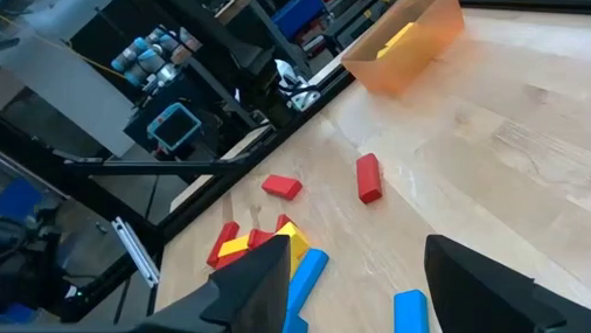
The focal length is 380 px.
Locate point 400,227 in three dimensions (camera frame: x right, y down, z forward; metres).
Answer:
(0.111, 0.064, 0.389)

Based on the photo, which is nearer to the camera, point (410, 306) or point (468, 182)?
point (410, 306)

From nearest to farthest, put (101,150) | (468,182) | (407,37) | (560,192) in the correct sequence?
(560,192) → (468,182) → (407,37) → (101,150)

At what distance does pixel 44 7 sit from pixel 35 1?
0.095 m

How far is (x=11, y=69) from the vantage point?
15.218 feet

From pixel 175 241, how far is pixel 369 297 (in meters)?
0.529

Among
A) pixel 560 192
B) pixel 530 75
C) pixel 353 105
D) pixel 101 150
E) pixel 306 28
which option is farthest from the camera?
pixel 101 150

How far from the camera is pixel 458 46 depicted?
0.566 metres

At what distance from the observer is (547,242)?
0.273m

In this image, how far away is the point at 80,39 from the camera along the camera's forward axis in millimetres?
4185

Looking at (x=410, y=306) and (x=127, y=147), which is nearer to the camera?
(x=410, y=306)

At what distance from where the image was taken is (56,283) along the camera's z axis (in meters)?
0.808

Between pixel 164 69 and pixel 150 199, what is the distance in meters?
1.438

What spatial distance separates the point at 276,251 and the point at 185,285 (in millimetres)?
585

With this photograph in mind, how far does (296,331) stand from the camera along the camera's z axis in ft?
1.195

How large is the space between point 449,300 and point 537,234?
25.2 centimetres

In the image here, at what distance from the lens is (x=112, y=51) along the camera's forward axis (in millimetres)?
4251

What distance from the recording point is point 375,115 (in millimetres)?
588

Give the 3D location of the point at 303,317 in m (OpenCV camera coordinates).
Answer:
(0.009, 0.159, 0.391)

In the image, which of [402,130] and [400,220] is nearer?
[400,220]

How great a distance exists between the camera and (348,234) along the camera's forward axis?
17.10 inches

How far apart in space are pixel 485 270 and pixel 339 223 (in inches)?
15.26

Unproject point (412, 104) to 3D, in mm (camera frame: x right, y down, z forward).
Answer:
(171, -89, 537)
